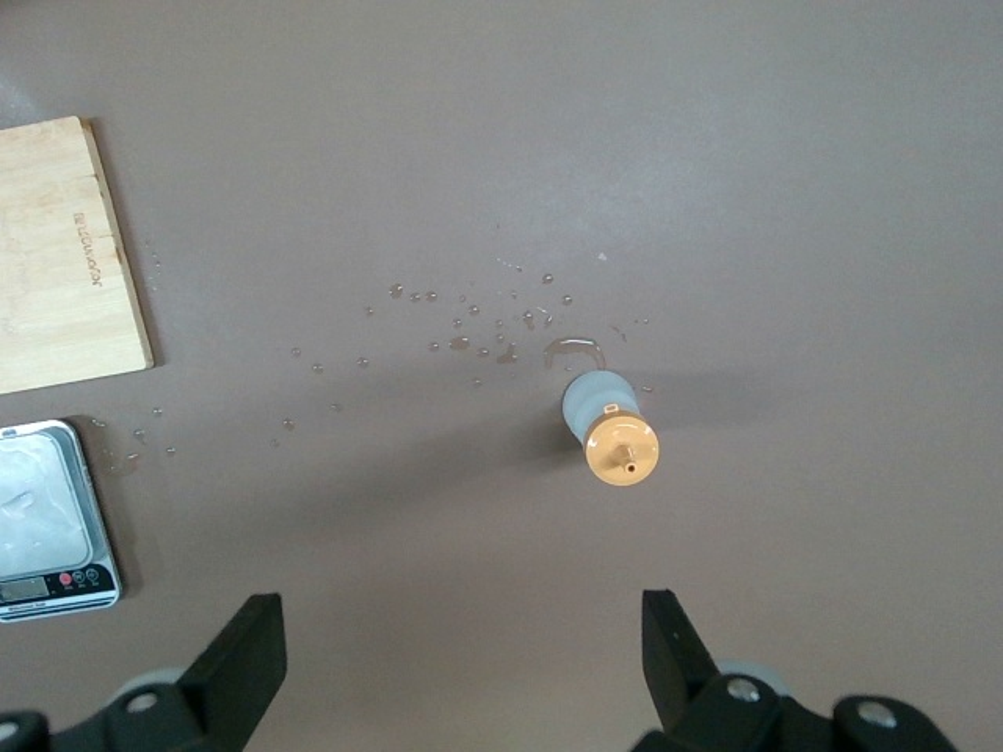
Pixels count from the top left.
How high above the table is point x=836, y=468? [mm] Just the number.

0

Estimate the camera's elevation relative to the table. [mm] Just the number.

586

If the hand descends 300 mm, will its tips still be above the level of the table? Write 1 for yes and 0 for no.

1

